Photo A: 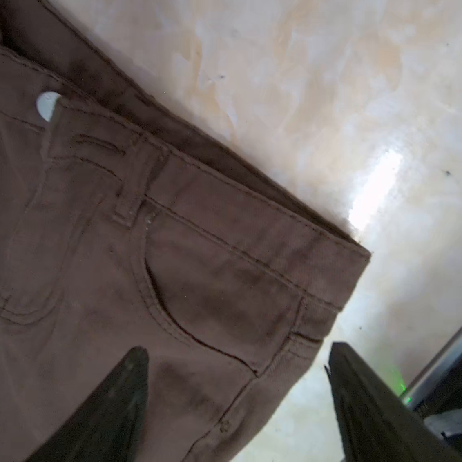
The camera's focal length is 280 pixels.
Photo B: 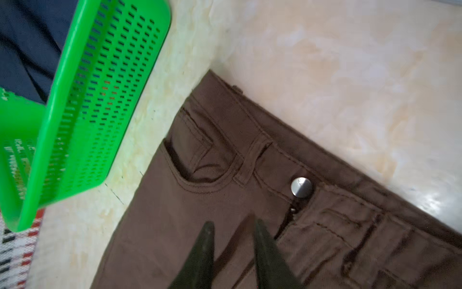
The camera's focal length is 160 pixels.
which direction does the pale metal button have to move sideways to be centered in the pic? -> left
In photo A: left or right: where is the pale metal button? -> left
